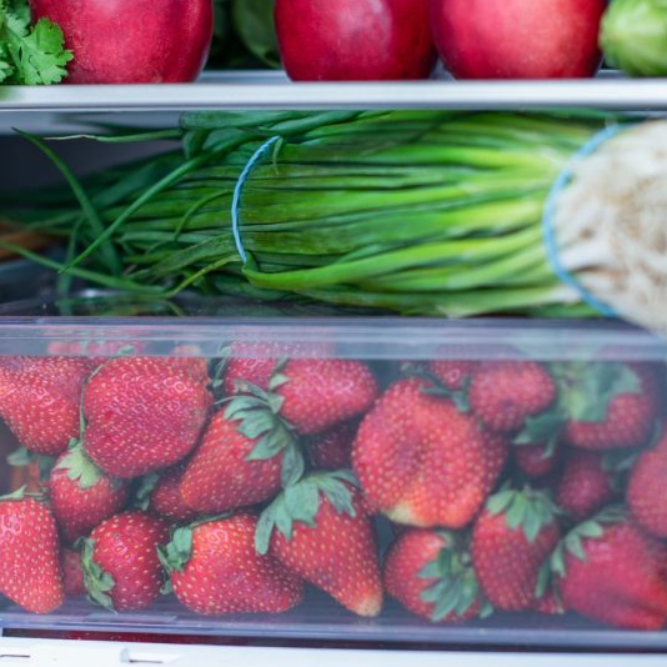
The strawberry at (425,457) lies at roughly 626 mm from the camera.
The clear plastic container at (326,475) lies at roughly 639 mm from the camera.
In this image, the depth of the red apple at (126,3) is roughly 656 mm.
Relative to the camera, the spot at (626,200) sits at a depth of 582 mm.
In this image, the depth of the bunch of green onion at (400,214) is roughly 626 mm.
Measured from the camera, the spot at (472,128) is 622 mm away.
